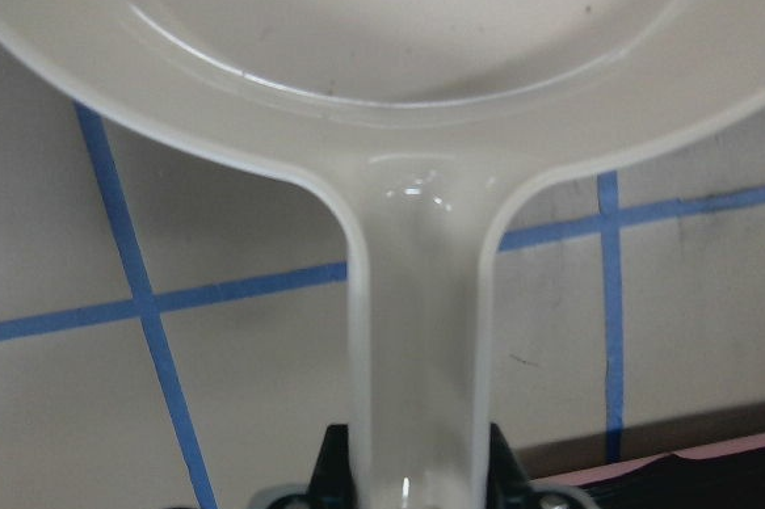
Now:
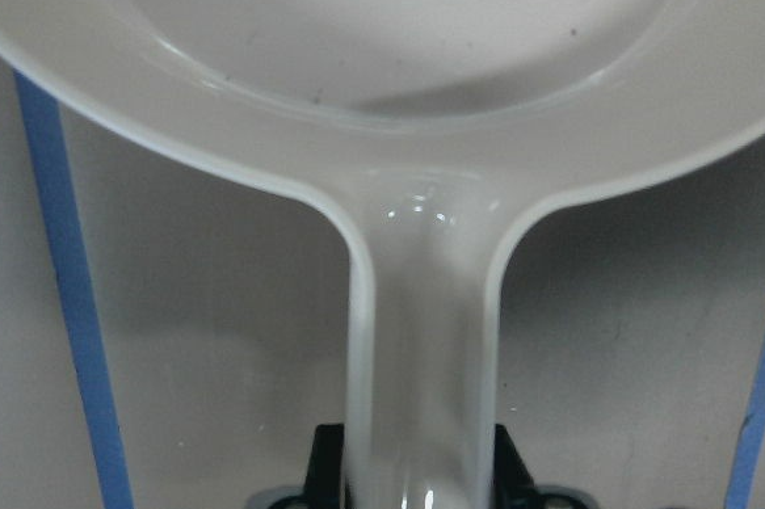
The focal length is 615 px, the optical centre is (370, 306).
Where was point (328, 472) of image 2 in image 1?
on the gripper
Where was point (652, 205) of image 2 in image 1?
out of view
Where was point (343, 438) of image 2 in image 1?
on the gripper
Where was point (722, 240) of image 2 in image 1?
out of view
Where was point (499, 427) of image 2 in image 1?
on the gripper
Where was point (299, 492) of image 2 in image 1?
on the gripper
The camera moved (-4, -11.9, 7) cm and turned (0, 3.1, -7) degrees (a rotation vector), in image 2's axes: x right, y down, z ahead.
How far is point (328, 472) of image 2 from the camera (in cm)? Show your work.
Match in image 1: it moves with the camera, so can't triangulate
Depth ≈ 12.9 cm
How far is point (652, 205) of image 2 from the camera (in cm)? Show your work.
Match in image 1: out of view, so can't triangulate
Depth ≈ 20.0 cm
